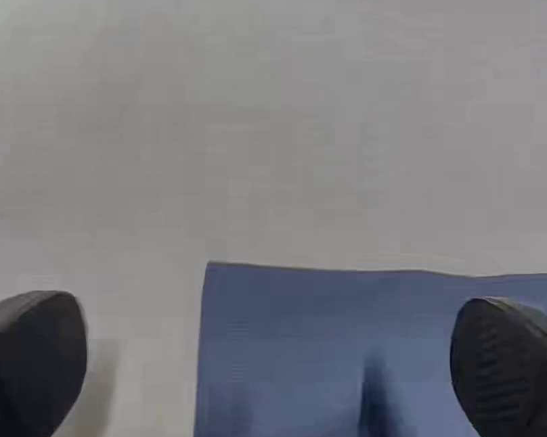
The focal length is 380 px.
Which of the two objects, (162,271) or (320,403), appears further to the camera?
(162,271)

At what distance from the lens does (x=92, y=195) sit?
0.19m

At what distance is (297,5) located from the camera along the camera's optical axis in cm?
29.9

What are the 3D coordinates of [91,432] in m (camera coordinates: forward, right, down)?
(0.136, -0.073, 0.093)

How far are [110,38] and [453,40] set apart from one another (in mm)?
293

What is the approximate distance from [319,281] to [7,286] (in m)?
0.15

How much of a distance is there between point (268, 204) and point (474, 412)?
0.14 m

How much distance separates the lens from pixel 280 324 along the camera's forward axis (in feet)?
0.55

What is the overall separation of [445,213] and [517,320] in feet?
0.42

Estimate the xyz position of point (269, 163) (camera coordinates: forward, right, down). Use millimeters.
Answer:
(211, -2, -30)

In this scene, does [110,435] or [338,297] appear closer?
[110,435]

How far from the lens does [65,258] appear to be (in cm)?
17.4

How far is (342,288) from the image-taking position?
0.18 metres

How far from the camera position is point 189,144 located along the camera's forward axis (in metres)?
0.21

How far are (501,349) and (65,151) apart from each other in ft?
0.75

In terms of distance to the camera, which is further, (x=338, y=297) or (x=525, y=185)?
(x=525, y=185)

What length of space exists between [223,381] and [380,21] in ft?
0.98

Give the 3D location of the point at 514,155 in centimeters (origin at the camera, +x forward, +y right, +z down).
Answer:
(22.2, 16.0, -3.3)

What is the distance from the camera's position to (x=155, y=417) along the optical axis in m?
0.14

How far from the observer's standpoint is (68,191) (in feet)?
0.63

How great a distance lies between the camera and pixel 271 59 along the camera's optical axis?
25.8 cm

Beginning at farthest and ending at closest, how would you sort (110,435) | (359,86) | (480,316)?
1. (359,86)
2. (110,435)
3. (480,316)

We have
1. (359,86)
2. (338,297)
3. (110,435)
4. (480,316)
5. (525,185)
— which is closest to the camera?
(480,316)
